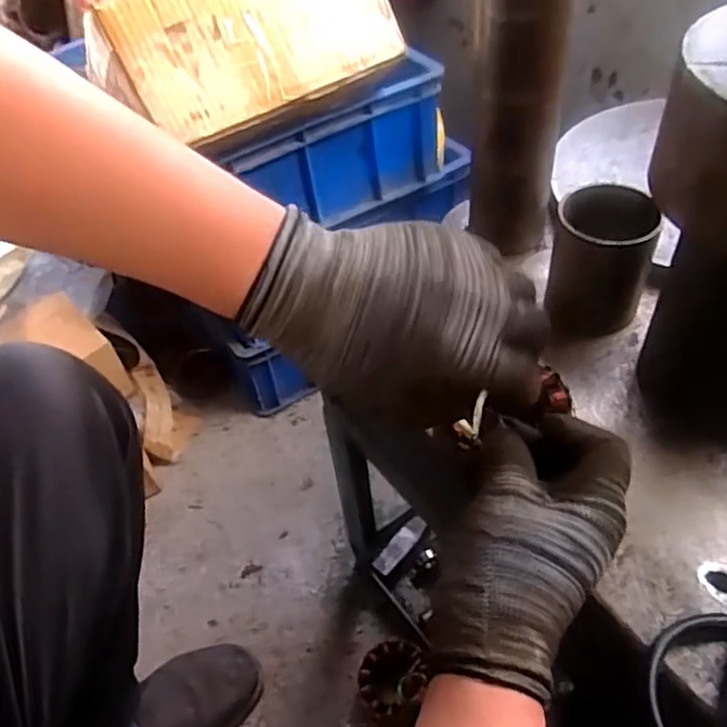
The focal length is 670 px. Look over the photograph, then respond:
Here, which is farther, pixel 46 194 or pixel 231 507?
pixel 231 507

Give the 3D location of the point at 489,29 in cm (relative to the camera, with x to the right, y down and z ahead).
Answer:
(8.4, -22.3, 46.4)

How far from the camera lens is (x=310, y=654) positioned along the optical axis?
0.801 m

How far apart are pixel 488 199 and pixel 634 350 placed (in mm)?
164

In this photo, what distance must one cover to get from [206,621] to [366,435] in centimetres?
43.7

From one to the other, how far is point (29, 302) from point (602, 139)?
68.9cm

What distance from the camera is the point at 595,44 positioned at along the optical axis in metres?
1.141

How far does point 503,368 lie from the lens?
32.3cm

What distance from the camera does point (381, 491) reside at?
95.4 cm

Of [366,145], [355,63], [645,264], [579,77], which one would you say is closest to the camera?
[645,264]

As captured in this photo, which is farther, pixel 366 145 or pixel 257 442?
pixel 257 442

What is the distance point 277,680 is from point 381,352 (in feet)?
1.966

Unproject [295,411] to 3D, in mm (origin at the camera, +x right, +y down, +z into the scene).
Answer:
(-107, 76, 1058)

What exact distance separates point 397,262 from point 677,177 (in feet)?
0.477

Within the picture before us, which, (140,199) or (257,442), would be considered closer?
(140,199)

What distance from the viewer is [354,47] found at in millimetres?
721

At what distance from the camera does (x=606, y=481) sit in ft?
1.084

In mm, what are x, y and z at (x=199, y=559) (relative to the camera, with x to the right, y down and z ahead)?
(-221, 266, 896)

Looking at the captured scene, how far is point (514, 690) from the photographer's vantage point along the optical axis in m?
0.276

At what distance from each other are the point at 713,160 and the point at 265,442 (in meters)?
0.803

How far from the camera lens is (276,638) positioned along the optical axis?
812 millimetres

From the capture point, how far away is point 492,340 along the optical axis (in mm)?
320

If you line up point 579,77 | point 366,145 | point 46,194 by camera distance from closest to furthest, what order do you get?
point 46,194 → point 366,145 → point 579,77
